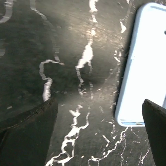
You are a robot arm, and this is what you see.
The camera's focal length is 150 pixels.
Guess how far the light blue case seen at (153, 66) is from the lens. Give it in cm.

It's 18.2cm away.

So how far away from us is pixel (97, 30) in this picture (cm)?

Approximately 16.0cm.

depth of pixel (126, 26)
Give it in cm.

16.4cm from the camera.

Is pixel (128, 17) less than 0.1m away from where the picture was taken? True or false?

false

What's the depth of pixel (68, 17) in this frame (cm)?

Approximately 15.2cm.

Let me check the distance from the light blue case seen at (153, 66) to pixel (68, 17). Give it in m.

It comes to 0.117m.

